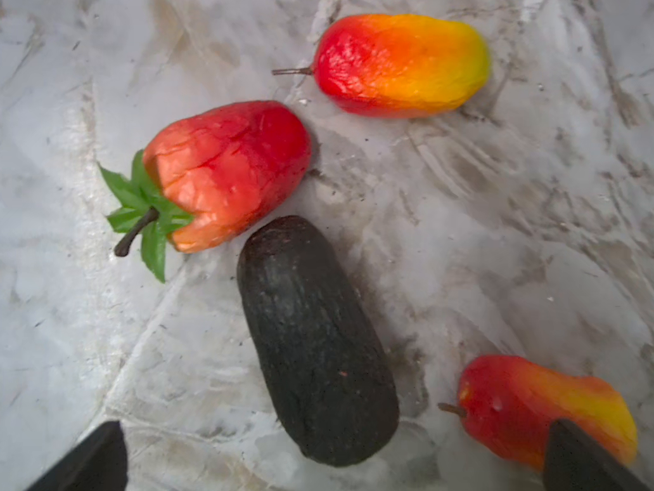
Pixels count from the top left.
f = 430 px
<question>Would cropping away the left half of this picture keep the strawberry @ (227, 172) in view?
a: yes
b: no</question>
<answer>b</answer>
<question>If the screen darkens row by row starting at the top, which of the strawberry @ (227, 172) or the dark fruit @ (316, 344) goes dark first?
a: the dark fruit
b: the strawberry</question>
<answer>b</answer>
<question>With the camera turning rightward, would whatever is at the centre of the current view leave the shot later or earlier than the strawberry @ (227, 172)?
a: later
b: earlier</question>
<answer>a</answer>
